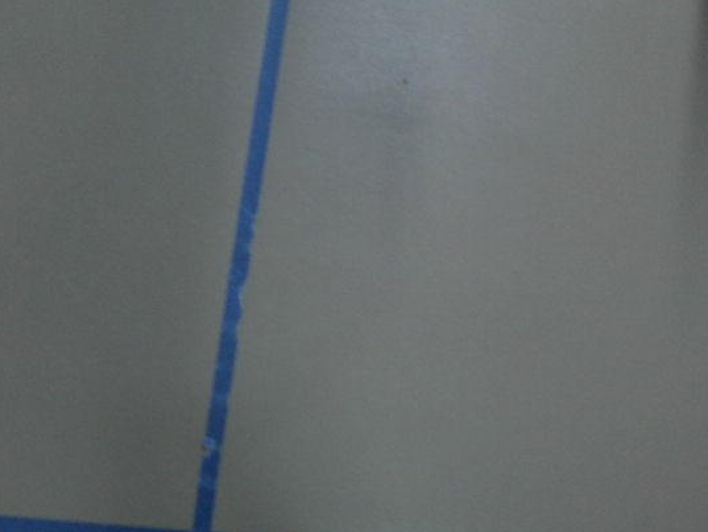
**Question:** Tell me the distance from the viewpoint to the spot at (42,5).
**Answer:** Somewhere near 32.9 cm.

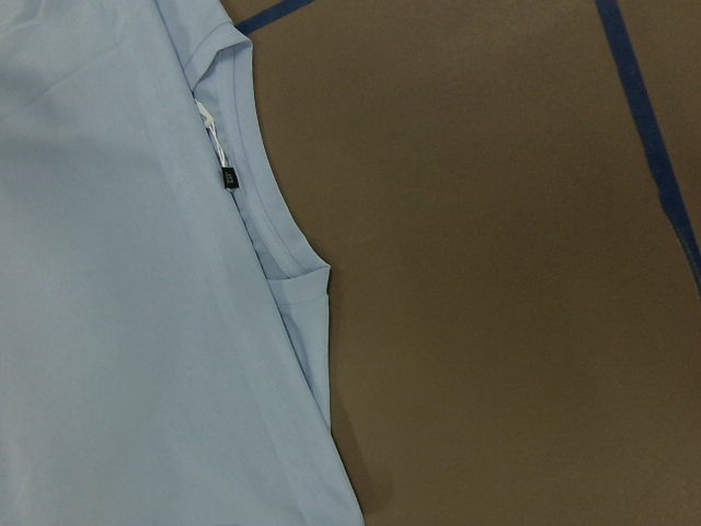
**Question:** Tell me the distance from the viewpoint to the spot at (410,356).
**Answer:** Somewhere near 29.9 cm.

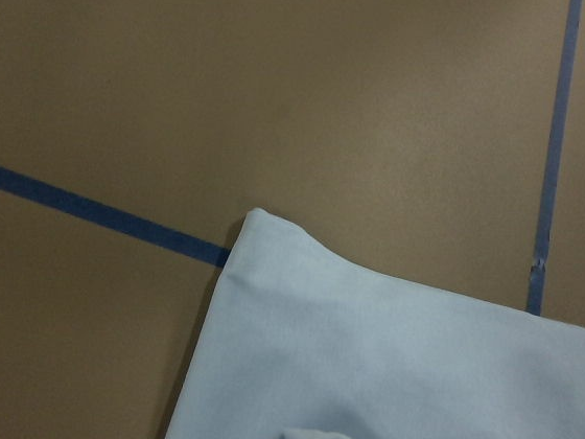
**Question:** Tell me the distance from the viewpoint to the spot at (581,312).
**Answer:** Somewhere near 27.3 cm.

